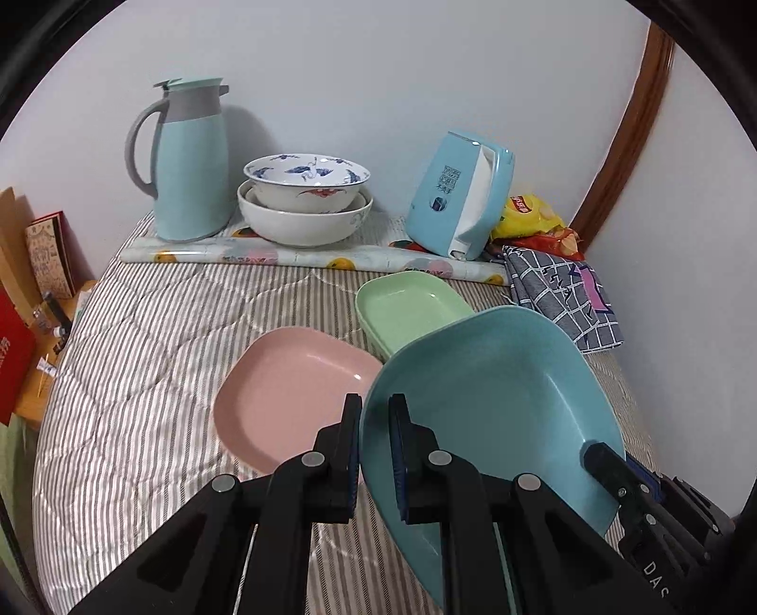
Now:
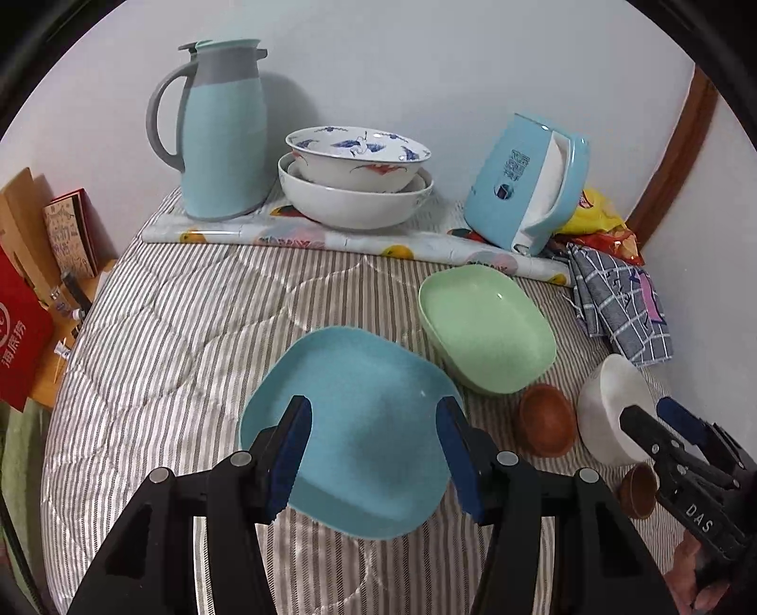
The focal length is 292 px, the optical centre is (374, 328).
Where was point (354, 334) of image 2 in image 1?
[303, 334]
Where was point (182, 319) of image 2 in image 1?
[159, 327]
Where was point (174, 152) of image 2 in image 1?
[148, 180]
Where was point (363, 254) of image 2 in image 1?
[311, 268]
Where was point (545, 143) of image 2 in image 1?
[474, 157]
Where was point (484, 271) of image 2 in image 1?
[417, 276]
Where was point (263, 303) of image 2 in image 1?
[226, 311]
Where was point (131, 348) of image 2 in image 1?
[115, 353]
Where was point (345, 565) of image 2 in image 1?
hidden
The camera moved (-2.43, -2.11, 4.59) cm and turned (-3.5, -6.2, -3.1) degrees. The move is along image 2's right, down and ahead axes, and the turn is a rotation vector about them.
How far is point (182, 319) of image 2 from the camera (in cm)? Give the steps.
In image 1: (159, 327)
Lens distortion: too large to triangulate
Depth by eye: about 23.8 cm
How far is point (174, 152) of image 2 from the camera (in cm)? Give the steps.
In image 1: (148, 180)
Lens distortion: too large to triangulate
Depth by eye: about 25.4 cm
